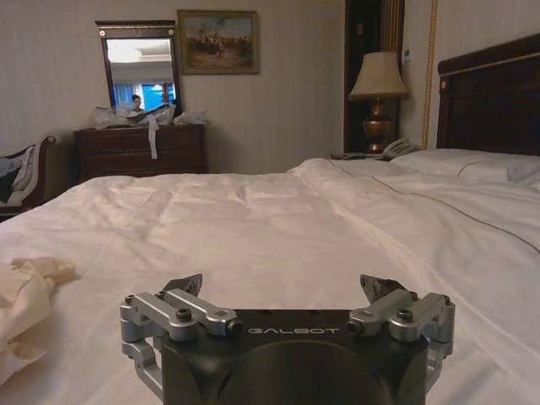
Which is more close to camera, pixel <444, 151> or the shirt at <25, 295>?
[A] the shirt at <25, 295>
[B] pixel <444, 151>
[A] the shirt at <25, 295>
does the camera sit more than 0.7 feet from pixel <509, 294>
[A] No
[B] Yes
[B] Yes
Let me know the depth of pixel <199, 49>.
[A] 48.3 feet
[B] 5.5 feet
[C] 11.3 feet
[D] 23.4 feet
[C] 11.3 feet
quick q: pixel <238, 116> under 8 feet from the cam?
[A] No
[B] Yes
[A] No
